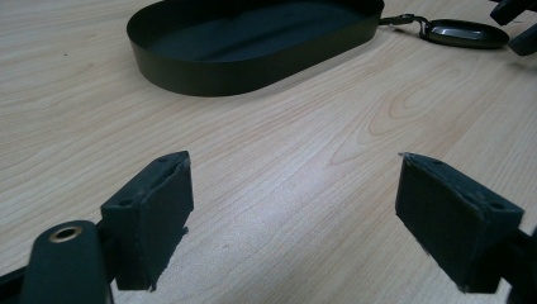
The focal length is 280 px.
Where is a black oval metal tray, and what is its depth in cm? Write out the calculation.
Location: (217, 47)
Edges: (133, 48), (350, 48)
Size in the image = 350 − 133 = 217 px
True size ≈ 21.1 cm
Depth = focal length × true size ÷ size in the image = 280 × 21.1 ÷ 217 = 27.2 cm
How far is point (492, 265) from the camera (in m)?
0.064
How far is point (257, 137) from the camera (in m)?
0.199
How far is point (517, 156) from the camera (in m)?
0.194
